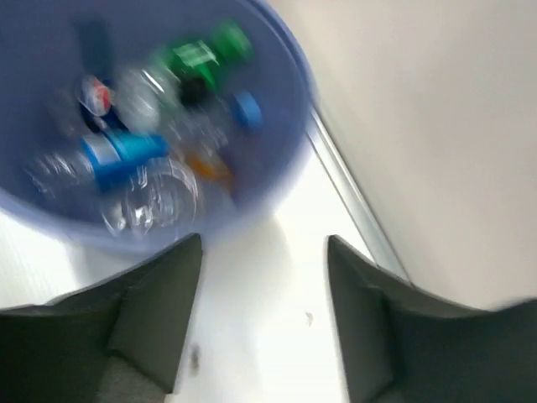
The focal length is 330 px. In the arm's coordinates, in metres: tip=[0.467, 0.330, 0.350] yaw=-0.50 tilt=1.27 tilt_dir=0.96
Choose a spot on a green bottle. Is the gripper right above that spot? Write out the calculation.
Green bottle: pixel (198, 62)
Going straight down, the gripper lands at: (192, 299)
Offset right in the image ≈ -0.034 m
Offset up in the image ≈ 0.207 m
Image right, in the arm's axes = (cos(yaw), sin(yaw)) = (cos(-0.50), sin(-0.50)) = (0.878, -0.479)
Image up, in the arm's axes = (-sin(yaw), cos(yaw)) = (0.479, 0.878)
Move = offset right · image right + offset up · image up = -0.034 · (0.878, -0.479) + 0.207 · (0.479, 0.878) = (0.069, 0.198) m
Goal = tip + move = (0.467, 0.330) + (0.069, 0.198) = (0.536, 0.528) m
Length of the move = √(0.069² + 0.198²) = 0.210 m
Lined up (within 0.02 m)? 0.210 ≥ 0.02, so no
